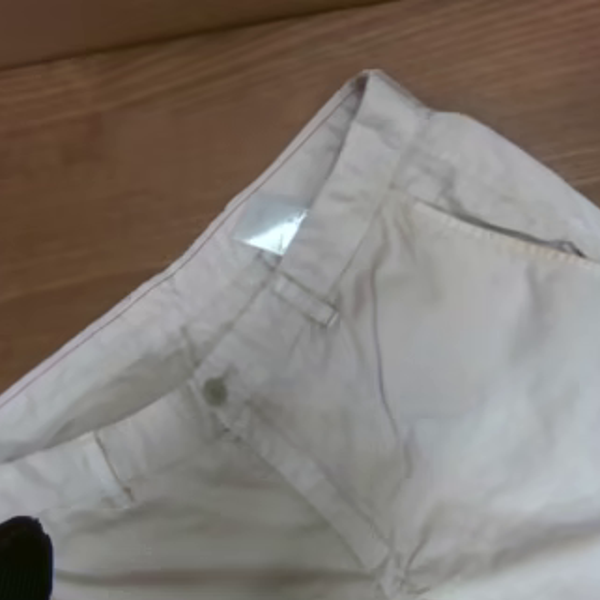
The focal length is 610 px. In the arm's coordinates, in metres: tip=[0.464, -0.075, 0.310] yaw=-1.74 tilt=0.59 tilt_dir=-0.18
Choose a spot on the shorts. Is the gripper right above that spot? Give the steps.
Shorts: at (346, 455)
Going straight down, the gripper lands at: (336, 448)
Offset right in the picture ≈ 0.007 m
Offset up in the picture ≈ -0.004 m
Picture right, in the arm's axes = (cos(yaw), sin(yaw)) = (cos(-1.74), sin(-1.74)) = (-0.168, -0.986)
Picture up, in the arm's axes = (-sin(yaw), cos(yaw)) = (0.986, -0.168)
Move = offset right × picture right + offset up × picture up = 0.007 × (-0.168, -0.986) + (-0.004) × (0.986, -0.168) = (-0.005, -0.006) m
Target = tip + move = (0.464, -0.075) + (-0.005, -0.006) = (0.459, -0.081) m
Distance to move = √((-0.005)² + (-0.006)²) = 0.008 m
Lined up (within 0.02 m)? 0.008 < 0.02, so yes
